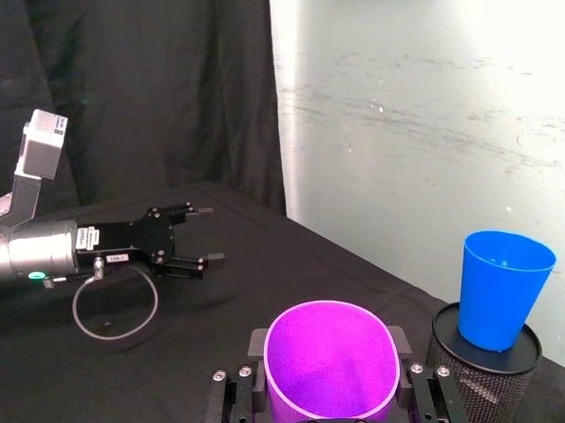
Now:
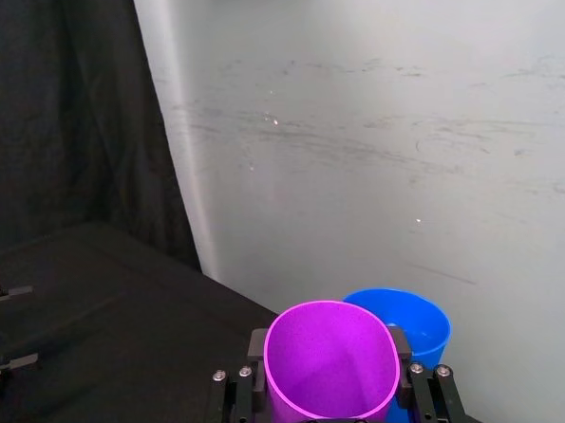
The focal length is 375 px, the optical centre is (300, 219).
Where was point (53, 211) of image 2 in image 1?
[182, 169]
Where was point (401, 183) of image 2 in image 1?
[496, 173]
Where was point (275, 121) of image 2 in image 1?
[381, 109]
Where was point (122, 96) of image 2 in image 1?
[246, 76]
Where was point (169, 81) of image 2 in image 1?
[284, 66]
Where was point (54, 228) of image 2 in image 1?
[181, 183]
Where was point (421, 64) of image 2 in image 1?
[533, 65]
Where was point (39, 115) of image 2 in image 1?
[184, 87]
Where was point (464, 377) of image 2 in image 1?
hidden
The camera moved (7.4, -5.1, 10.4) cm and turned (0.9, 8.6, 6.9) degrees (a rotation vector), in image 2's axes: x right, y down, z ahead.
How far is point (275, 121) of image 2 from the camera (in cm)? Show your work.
Match in image 1: (381, 109)
Lens distortion: small
Without the rotation = (381, 109) rotated by (-0.9, -8.6, -6.9) degrees = (310, 112)
Shift in x = 310 - 275 = 35 px
Pixels from centre = 310 - 300 = 10 px
Depth = (focal length · move right - pixels from centre · move ahead) / shift = (375 · 7.4 - 10 · 10.4) / 35 = (2775 - 104) / 35 = 2671 / 35 = 76.3 cm
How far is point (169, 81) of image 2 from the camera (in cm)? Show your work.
Match in image 1: (284, 66)
Lens distortion: small
Without the rotation = (284, 66) rotated by (-0.9, -8.6, -6.9) degrees = (209, 76)
Shift in x = 209 - 169 = 40 px
Pixels from centre = 209 - 300 = -91 px
Depth = (focal length · move right - pixels from centre · move ahead) / shift = (375 · 7.4 - (-91) · 10.4) / 40 = (2775 - (-946.4)) / 40 = 3721.4 / 40 = 93.0 cm
